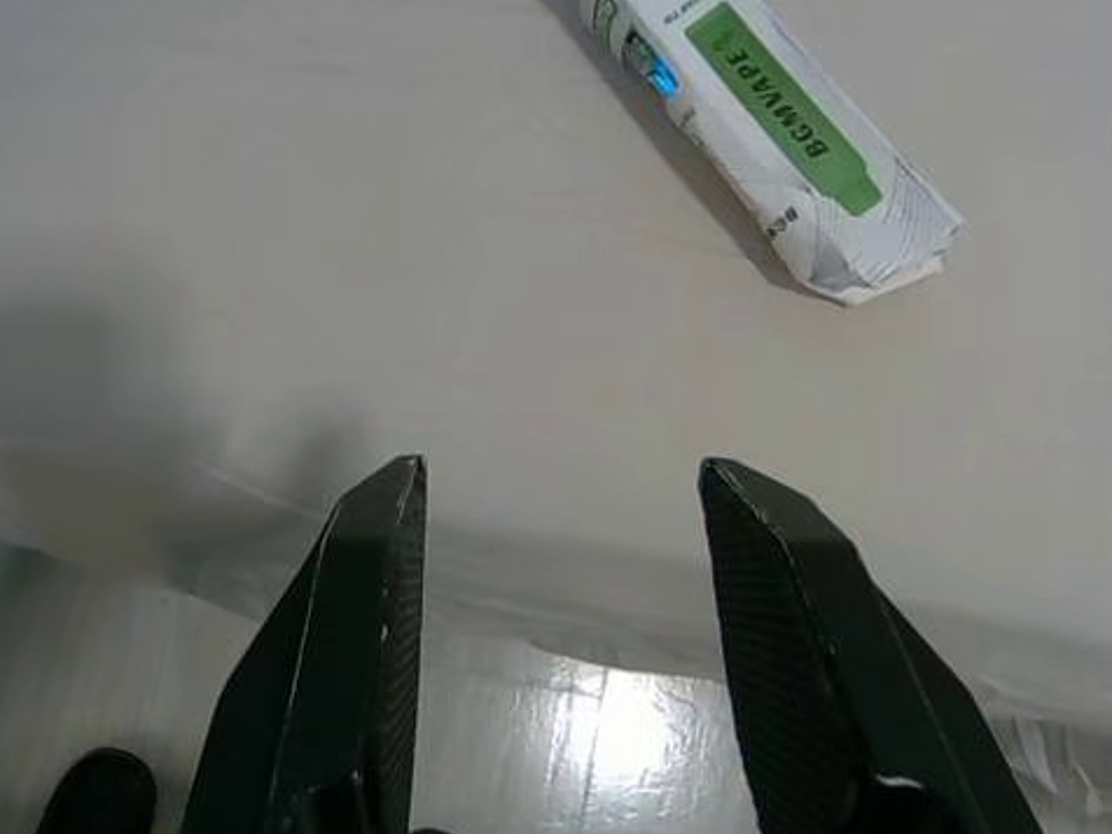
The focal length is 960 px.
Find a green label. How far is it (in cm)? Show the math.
Position in the image: (751, 71)
Opposite edges: (704, 16), (870, 209)
Size in the image = √((870 − 704)² + (209 − 16)²) = 255 px
Actual size ≈ 7.3 cm
Depth = focal length × actual size ÷ size in the image = 960 × 7.3 ÷ 255 = 27.5 cm
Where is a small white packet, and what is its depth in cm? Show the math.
Position in the image: (853, 220)
Opposite edges: (692, 139), (798, 43)
Size in the image = √((798 − 692)² + (139 − 43)²) = 143 px
Actual size ≈ 4.0 cm
Depth = focal length × actual size ÷ size in the image = 960 × 4.0 ÷ 143 = 26.9 cm
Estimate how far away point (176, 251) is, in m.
0.300
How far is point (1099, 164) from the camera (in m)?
0.295
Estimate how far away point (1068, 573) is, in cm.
26.8
